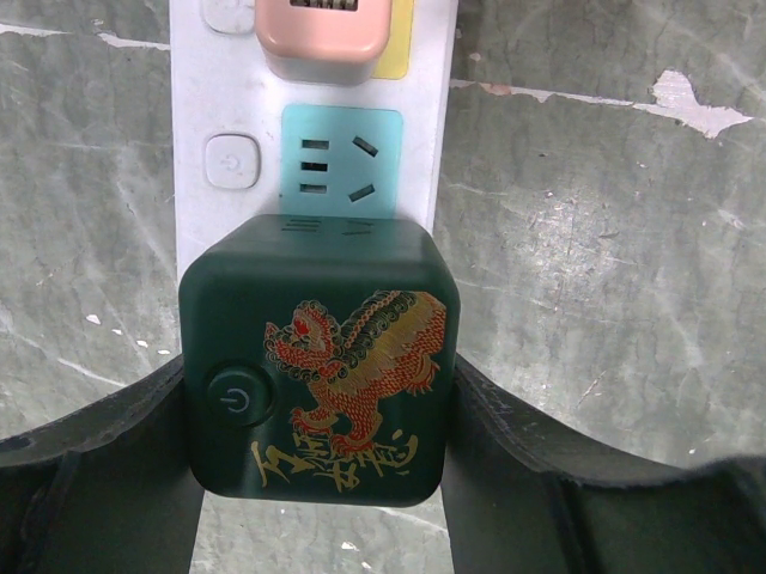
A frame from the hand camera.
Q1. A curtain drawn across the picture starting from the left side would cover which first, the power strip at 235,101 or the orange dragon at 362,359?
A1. the power strip

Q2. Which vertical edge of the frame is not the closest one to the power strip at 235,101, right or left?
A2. right

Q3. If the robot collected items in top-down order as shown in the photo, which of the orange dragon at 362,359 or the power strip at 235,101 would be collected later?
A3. the orange dragon

